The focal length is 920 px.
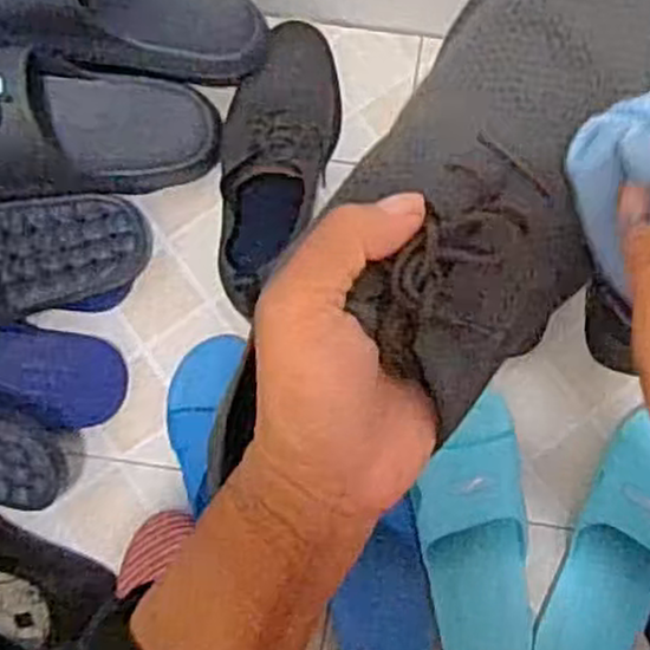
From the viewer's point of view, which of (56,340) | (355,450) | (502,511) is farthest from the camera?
(56,340)

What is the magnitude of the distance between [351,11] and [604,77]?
652 mm

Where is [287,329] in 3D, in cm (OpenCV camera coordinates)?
(-1.0, 0.2, 28.1)

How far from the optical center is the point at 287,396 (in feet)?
0.93

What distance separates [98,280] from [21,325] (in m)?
0.07

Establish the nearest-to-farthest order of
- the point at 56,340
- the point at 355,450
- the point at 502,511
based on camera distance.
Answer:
the point at 355,450 < the point at 502,511 < the point at 56,340

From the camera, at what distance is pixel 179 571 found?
1.007 ft

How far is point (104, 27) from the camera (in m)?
0.81

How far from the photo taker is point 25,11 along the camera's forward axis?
0.78 m

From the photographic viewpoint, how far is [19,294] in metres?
0.82

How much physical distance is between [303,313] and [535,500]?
0.56 meters

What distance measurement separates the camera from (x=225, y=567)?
294mm

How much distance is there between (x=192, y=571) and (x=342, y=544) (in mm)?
49

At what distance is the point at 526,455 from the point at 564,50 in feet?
1.77

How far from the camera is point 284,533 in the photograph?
289 mm

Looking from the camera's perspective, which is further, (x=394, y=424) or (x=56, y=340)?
(x=56, y=340)

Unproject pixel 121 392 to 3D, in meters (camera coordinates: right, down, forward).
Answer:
(-0.182, 0.064, 0.863)

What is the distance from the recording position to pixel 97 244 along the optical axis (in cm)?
84.6

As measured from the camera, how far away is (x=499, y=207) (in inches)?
11.75

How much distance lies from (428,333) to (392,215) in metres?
0.04

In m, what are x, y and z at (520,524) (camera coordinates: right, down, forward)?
(0.166, 0.169, 0.751)

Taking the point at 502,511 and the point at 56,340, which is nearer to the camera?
the point at 502,511
